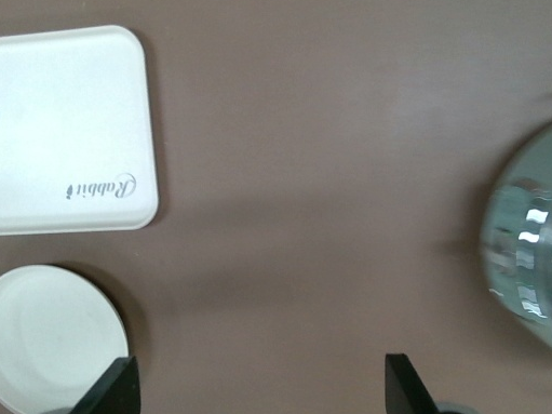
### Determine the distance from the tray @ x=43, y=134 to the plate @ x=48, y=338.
approximately 244 mm

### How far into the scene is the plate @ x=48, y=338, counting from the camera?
approximately 511 mm

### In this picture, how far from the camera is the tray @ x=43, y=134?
approximately 475 mm

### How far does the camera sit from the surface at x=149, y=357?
approximately 497 mm

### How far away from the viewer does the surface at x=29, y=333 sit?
approximately 514 mm

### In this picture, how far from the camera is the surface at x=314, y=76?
approximately 427 mm

